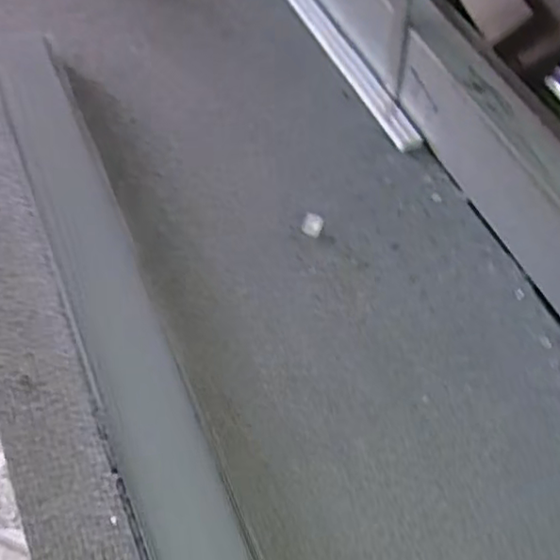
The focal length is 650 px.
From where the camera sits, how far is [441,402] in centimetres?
46.3

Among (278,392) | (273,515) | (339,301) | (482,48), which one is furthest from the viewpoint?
(482,48)

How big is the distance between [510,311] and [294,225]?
7.35 inches

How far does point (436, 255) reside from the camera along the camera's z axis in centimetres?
53.5

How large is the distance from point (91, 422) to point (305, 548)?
164 mm

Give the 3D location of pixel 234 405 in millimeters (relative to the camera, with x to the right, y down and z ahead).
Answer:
(-32, 88, 452)

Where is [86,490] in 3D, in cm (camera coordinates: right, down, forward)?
(-12.4, 13.5, 41.1)

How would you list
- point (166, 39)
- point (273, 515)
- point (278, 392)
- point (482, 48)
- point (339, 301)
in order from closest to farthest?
1. point (273, 515)
2. point (278, 392)
3. point (339, 301)
4. point (482, 48)
5. point (166, 39)

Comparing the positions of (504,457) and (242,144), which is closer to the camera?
(504,457)

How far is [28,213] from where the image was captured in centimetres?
54.1

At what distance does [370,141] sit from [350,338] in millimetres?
214

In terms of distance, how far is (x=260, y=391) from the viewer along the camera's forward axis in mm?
460

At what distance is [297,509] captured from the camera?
0.414m

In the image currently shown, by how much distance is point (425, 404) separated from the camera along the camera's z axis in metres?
0.461

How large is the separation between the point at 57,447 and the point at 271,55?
1.482ft

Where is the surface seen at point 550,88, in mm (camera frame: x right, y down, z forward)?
(239, -169, 577)

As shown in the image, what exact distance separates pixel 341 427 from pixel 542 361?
0.162 m

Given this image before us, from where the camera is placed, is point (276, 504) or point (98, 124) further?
point (98, 124)

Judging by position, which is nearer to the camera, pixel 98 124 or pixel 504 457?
pixel 504 457

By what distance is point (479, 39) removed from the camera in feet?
1.909

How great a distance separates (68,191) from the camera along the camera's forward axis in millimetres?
557

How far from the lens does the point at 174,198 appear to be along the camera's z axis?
0.562m

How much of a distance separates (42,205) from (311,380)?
0.896 feet
